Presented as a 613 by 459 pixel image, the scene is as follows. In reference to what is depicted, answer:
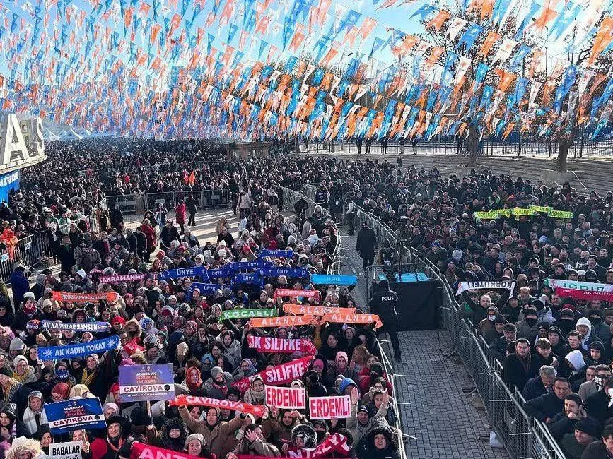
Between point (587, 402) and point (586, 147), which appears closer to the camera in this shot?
point (587, 402)

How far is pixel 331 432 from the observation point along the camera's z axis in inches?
279

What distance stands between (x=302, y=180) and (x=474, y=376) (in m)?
20.5

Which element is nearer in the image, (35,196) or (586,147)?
(35,196)

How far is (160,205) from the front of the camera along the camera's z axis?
23.0 meters

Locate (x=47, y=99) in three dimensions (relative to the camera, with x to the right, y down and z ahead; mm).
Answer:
(-24558, -12352, 62924)

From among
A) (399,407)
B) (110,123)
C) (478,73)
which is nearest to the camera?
(399,407)

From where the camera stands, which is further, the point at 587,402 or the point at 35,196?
the point at 35,196

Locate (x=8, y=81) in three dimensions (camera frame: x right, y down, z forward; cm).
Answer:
(-2466, -1225, 5482)

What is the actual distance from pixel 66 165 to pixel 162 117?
17132 millimetres

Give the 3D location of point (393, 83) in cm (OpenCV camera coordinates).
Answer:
(406, -683, 3175)

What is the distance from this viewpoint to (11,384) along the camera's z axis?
25.6 ft

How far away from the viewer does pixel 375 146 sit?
207 feet

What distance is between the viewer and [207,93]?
131ft

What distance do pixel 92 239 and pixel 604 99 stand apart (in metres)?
15.3

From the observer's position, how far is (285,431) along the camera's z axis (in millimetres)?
7180

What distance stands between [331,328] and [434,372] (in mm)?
2288

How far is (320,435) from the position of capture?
705cm

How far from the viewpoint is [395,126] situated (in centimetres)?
2867

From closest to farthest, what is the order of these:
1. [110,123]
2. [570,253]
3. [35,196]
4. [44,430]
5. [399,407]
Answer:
[44,430]
[399,407]
[570,253]
[35,196]
[110,123]

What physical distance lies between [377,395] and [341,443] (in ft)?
3.26

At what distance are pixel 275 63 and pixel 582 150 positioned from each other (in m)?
29.8

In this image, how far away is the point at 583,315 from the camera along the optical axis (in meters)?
9.93
